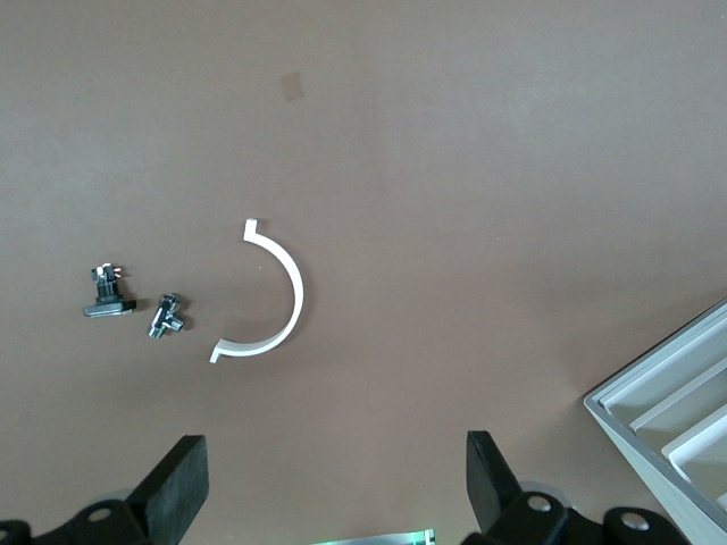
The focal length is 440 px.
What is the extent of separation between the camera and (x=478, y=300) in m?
0.582

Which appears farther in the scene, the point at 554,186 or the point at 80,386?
the point at 80,386

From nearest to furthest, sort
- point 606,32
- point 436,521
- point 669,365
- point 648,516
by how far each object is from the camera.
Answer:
point 648,516 → point 606,32 → point 669,365 → point 436,521

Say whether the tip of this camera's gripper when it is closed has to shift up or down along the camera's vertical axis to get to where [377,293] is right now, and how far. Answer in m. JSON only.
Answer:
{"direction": "up", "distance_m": 0.041}

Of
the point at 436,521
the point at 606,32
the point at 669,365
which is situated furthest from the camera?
the point at 436,521

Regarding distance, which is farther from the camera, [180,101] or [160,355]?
[160,355]

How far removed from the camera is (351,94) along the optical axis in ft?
1.730

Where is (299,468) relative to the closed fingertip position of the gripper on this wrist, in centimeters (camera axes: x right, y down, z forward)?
(-8.7, 21.3, 46.6)

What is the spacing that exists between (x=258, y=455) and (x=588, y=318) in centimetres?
49.7

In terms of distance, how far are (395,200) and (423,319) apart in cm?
16.1

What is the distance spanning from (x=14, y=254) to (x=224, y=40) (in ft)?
1.259

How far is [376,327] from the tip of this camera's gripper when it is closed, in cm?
42.4

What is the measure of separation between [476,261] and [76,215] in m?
0.514

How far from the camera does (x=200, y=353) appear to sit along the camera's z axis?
0.592 m

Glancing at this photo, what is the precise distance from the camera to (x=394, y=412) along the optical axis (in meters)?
0.614

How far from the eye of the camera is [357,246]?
1.854ft

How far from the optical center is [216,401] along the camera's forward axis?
60.7cm

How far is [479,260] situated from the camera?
57.1 centimetres

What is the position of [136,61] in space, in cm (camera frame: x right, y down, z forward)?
(-27.3, -25.6, 51.7)

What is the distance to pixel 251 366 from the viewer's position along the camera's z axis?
0.597 meters

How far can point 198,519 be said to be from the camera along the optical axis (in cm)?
64.5

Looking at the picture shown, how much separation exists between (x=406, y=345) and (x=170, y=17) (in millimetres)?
492

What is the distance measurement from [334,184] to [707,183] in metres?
0.472

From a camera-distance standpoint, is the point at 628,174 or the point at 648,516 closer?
the point at 648,516

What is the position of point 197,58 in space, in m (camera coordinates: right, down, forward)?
(-0.201, -0.259, 0.517)

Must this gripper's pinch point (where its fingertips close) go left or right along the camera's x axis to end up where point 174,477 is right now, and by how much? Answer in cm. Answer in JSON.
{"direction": "left", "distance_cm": 4.5}

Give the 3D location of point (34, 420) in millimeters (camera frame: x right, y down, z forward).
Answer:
(-465, 200, 610)
